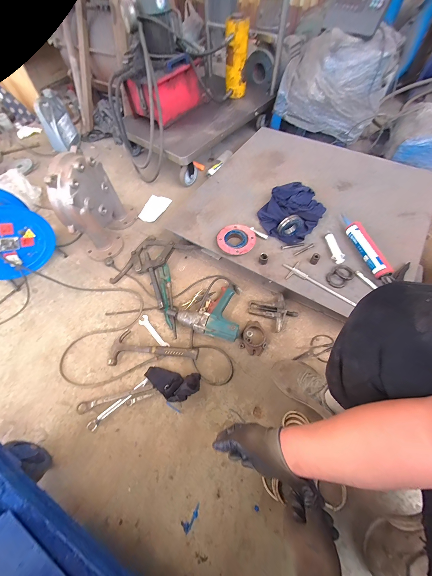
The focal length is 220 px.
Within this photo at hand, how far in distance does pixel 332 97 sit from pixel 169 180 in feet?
3.108

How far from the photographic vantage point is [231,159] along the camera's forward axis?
1.211 meters

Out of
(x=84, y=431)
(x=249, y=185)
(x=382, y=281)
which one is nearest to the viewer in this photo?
(x=84, y=431)

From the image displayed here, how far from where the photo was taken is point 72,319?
889 mm

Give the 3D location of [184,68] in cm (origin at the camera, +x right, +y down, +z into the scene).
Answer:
(-16.3, -113.2, 113.9)

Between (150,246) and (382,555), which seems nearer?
(382,555)

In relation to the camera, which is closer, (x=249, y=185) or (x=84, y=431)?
(x=84, y=431)

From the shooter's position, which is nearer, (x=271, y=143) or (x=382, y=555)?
(x=382, y=555)

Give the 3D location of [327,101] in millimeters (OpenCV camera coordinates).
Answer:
(580, -967, 1148)

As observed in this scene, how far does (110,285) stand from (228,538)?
902 millimetres

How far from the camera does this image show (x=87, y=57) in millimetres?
1406

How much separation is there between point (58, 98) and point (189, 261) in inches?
55.15

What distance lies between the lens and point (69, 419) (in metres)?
0.708

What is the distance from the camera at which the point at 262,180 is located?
1.115 meters

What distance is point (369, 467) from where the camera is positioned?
1.057 feet

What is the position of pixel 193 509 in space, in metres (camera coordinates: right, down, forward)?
(-0.060, 0.600, 0.596)

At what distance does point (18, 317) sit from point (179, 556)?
0.961 metres

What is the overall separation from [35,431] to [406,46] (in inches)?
96.77

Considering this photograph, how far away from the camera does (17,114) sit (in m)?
1.626

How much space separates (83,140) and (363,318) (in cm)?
200.7

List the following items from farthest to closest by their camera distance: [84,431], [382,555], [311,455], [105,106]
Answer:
[105,106]
[84,431]
[382,555]
[311,455]

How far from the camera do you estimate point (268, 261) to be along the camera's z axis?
0.858m

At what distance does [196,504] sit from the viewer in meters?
0.602
